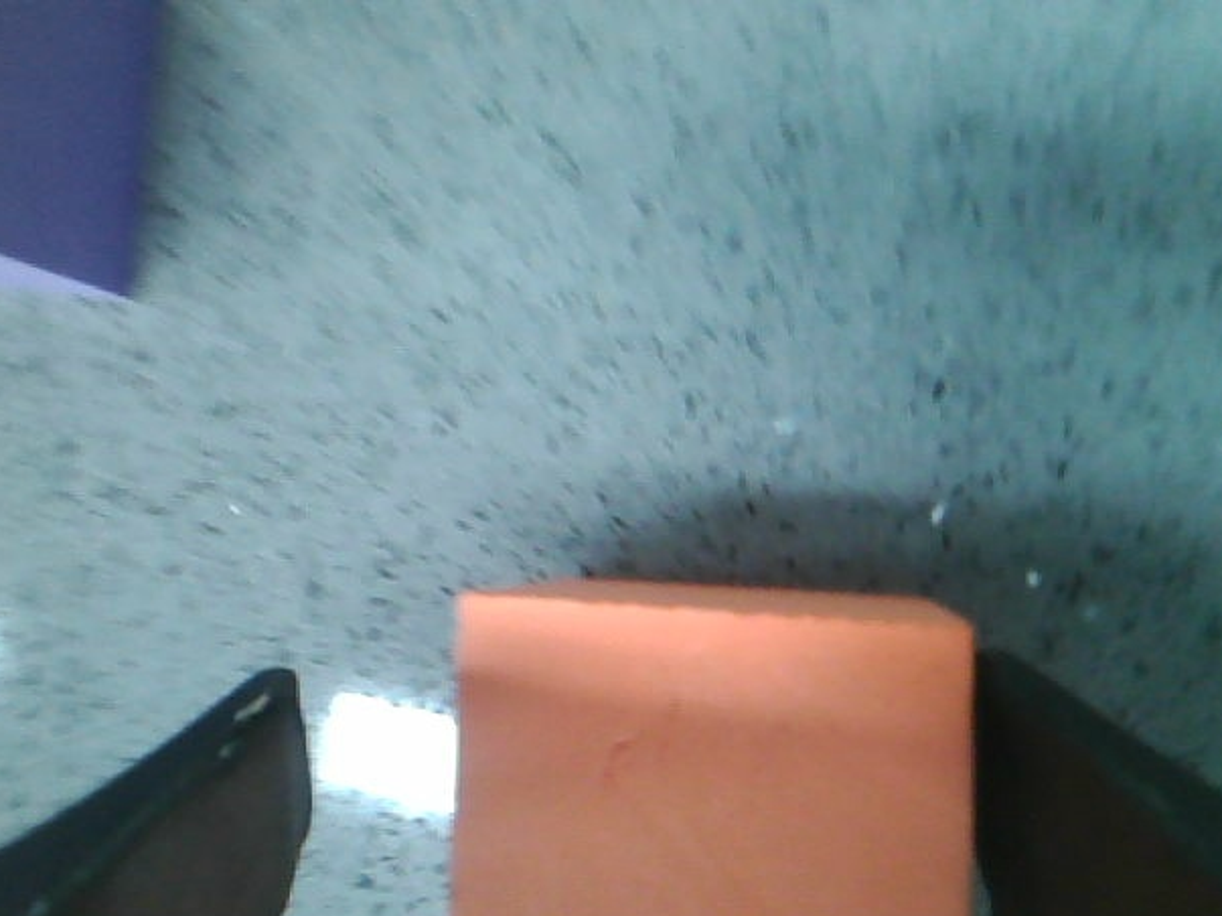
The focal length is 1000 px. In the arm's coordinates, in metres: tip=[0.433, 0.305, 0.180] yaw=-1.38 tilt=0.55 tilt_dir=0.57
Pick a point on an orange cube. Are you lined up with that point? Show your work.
Orange cube: pixel (712, 781)
Going straight down, the gripper lands at: (655, 736)
Error right in the image ≈ 0.006 m
Error up in the image ≈ -0.004 m
Image right, in the arm's axes = (cos(yaw), sin(yaw)) = (cos(-1.38), sin(-1.38)) = (0.190, -0.982)
Image up, in the arm's axes = (-sin(yaw), cos(yaw)) = (0.982, 0.190)
Move = error right × image right + error up × image up = 0.006 × (0.190, -0.982) + (-0.004) × (0.982, 0.190) = (-0.003, -0.007) m
Target = tip + move = (0.433, 0.305) + (-0.003, -0.007) = (0.430, 0.298) m
Length of the move = √((-0.003)² + (-0.007)²) = 0.008 m
Lined up (within 0.02 m)? 0.008 < 0.02, so yes
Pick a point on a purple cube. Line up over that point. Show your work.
Purple cube: pixel (71, 140)
Going straight down, the gripper lands at: (655, 736)
Error right in the image ≈ -0.104 m
Error up in the image ≈ 0.098 m
Image right, in the arm's axes = (cos(yaw), sin(yaw)) = (cos(-1.38), sin(-1.38)) = (0.190, -0.982)
Image up, in the arm's axes = (-sin(yaw), cos(yaw)) = (0.982, 0.190)
Move = error right × image right + error up × image up = -0.104 × (0.190, -0.982) + 0.098 × (0.982, 0.190) = (0.076, 0.121) m
Target = tip + move = (0.433, 0.305) + (0.076, 0.121) = (0.509, 0.426) m
Length of the move = √(0.076² + 0.121²) = 0.143 m
Lined up before the move (within 0.02 m)? 0.143 ≥ 0.02, so no
